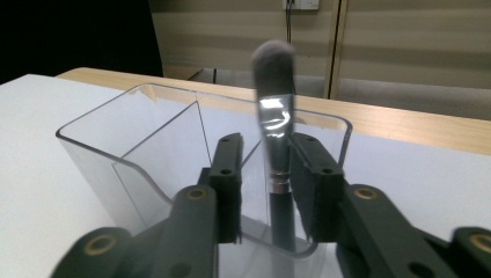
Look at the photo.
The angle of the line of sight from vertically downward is 53 deg.
